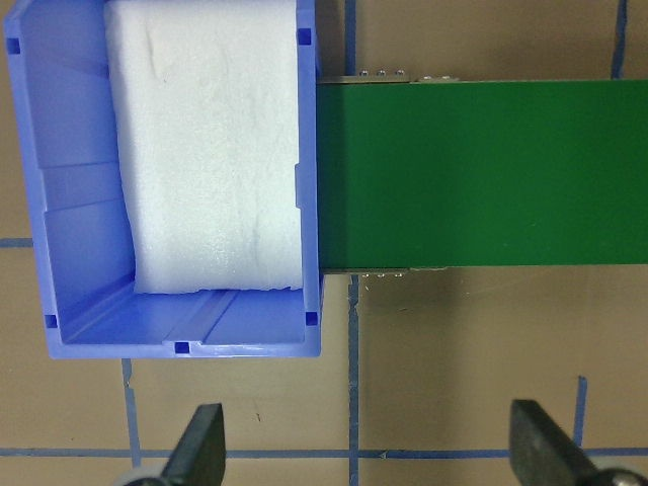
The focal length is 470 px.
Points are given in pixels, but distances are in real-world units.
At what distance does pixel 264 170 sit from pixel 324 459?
0.322 m

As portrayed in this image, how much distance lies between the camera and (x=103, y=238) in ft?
1.315

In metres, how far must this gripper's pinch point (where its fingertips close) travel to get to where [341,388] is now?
0.352

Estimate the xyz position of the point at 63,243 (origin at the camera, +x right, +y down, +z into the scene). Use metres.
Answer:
(-0.195, -0.001, 0.347)

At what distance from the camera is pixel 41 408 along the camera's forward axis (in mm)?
512

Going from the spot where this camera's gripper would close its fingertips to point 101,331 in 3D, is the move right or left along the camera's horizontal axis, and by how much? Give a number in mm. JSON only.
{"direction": "left", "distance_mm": 188}

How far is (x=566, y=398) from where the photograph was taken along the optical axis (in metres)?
0.496

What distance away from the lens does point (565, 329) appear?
18.94 inches

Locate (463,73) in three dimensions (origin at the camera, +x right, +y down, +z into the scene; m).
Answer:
(0.126, -0.159, 0.434)

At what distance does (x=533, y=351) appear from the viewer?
48.7 cm

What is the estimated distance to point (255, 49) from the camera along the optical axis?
399 millimetres

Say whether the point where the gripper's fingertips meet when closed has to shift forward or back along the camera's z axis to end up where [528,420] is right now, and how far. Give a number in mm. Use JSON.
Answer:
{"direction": "back", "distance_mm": 29}

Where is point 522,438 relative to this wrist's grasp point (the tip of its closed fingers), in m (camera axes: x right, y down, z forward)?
(0.044, -0.002, -0.026)

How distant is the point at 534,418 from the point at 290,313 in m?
0.282

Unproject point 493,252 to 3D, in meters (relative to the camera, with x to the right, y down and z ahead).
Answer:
(0.139, 0.006, 0.393)

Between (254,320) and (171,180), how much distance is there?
0.149 metres

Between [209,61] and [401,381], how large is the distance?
0.363 meters

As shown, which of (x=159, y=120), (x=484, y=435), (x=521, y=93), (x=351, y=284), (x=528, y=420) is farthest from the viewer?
(x=484, y=435)

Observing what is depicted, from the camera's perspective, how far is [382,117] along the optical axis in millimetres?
373

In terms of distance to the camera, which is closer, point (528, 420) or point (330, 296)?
point (528, 420)

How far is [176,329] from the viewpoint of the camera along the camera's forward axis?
36.9 cm

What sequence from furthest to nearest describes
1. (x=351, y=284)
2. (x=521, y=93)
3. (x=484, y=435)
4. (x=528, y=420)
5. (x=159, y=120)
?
1. (x=484, y=435)
2. (x=351, y=284)
3. (x=159, y=120)
4. (x=521, y=93)
5. (x=528, y=420)

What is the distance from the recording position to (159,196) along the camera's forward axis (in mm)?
424

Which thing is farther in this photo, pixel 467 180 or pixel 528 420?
pixel 467 180

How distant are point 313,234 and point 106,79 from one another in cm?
24.0

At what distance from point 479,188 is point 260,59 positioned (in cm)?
21.4

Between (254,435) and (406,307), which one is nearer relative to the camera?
(406,307)
